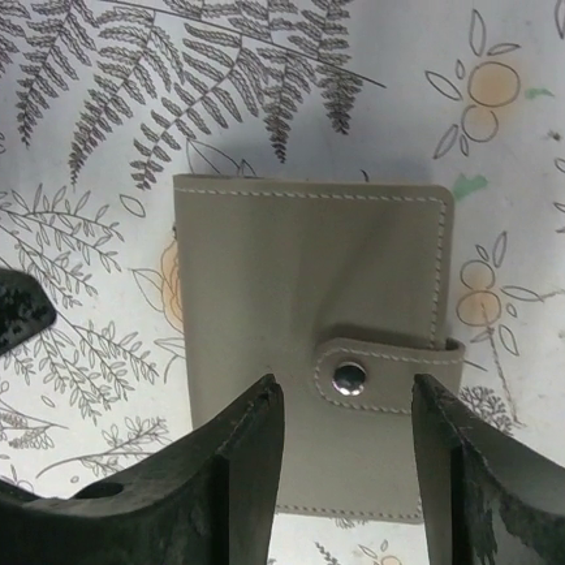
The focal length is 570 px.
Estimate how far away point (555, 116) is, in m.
0.14
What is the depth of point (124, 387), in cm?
19.6
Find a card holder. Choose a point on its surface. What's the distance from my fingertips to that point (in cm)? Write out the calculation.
Where the fingertips would meet: at (347, 388), depth ~ 14.9 cm
Card holder: at (311, 257), depth ~ 14.9 cm
Ahead = object depth - fingertip depth = 14.9 - 14.9 = 0.0 cm
Right of the fingertips ~ -0.9 cm
Down from the fingertips ~ -3.5 cm
Distance = sqrt(ahead**2 + right**2 + down**2) = sqrt(0.0**2 + (-0.9)**2 + (-3.5)**2) = 3.6 cm
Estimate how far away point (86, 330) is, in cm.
19.0
